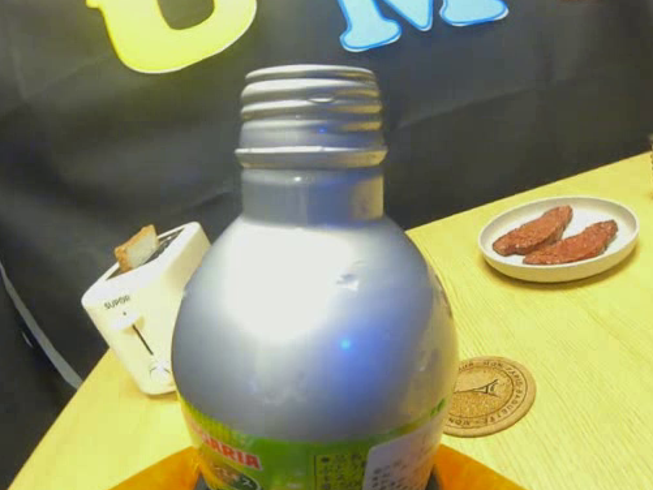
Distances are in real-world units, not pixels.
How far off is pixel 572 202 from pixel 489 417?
410 mm

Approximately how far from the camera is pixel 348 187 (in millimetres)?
80

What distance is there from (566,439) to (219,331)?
0.281 metres

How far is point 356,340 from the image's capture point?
72 millimetres

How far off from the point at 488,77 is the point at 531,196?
26.5cm

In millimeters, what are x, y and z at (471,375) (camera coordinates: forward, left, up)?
(336, -125, -127)

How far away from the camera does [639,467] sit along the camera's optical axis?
0.600ft

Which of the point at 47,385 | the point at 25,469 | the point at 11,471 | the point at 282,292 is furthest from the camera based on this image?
the point at 47,385

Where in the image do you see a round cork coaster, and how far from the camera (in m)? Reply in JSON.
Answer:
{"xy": [489, 396], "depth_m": 0.305}

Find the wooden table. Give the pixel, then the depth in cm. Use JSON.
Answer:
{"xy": [645, 335], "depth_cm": 28.9}

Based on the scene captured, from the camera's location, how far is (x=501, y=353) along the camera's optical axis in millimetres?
352

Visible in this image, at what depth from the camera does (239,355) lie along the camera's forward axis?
73 mm

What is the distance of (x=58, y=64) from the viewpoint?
0.639m

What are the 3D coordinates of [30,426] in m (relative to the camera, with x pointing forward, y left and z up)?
(0.629, 0.595, -0.405)

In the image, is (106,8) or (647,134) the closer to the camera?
(106,8)

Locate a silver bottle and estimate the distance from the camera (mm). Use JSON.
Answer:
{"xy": [313, 322], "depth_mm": 72}

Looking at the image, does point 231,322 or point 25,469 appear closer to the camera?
point 231,322

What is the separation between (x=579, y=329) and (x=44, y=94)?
0.944m

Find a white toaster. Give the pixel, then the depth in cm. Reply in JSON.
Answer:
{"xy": [144, 306], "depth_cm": 40.5}

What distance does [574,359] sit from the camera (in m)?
0.306

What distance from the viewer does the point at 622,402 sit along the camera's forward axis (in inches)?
9.45
